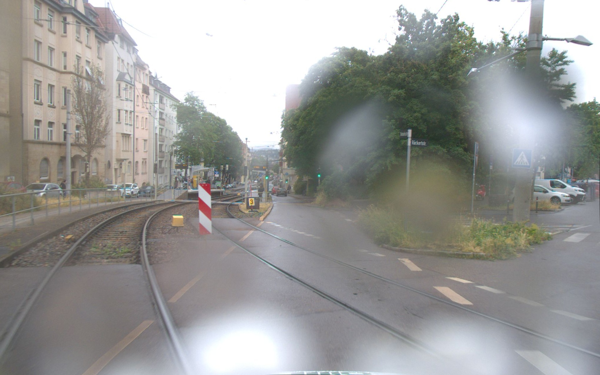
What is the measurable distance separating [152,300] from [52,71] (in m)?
48.2

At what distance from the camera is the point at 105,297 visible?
6151 mm

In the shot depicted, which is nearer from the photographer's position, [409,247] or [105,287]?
[105,287]

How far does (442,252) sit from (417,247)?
649 mm

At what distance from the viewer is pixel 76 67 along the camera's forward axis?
50.1 metres

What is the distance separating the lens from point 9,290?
6.40 m

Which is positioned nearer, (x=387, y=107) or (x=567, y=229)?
(x=567, y=229)

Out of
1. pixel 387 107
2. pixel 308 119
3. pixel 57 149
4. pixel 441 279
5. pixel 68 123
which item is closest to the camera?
pixel 441 279

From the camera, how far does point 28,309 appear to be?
5680 mm

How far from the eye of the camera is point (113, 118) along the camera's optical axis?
65.0 meters

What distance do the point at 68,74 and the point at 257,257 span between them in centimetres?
4650

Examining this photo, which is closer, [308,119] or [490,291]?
[490,291]

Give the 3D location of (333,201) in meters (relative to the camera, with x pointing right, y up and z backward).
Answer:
(2.01, -1.11, -34.97)

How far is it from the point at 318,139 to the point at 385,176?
14509 millimetres

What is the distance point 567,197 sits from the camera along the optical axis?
1424 inches

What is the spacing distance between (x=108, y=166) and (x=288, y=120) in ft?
84.7

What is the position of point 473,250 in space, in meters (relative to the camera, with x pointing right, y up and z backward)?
(3.81, -1.42, -11.41)

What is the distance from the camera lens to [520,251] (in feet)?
39.9

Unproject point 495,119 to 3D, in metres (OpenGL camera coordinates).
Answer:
(17.09, 5.56, -45.16)

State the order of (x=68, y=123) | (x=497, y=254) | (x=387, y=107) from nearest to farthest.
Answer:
(x=497, y=254)
(x=387, y=107)
(x=68, y=123)

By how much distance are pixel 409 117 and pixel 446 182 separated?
6.94 m

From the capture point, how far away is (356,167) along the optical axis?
35.2m

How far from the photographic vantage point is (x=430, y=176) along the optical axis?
3302 cm
